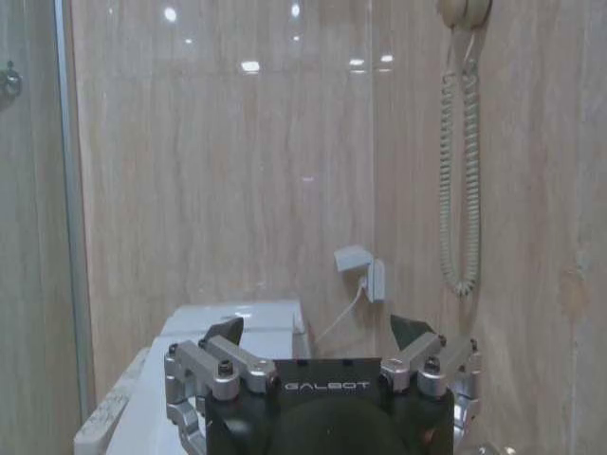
Depth-wise, of the glossy wall tiles at (248, 65) and the surface at (552, 121), the nearer is the surface at (552, 121).
When the surface at (228, 279) and the surface at (512, 301) are compared by distance to the camera, the closer is the surface at (512, 301).
Of the two, the surface at (339, 259) and the surface at (518, 380), the one nearest the camera is the surface at (518, 380).
Looking through the camera, the surface at (214, 82) is about 1.029 meters away.
The distance from the camera to the surface at (273, 314) is 0.853 meters.
Between the surface at (228, 279) and the glossy wall tiles at (248, 65), the distance is 0.542 meters.
The Euclidean distance from the surface at (273, 314) to the surface at (552, 121) measures 0.688 meters.
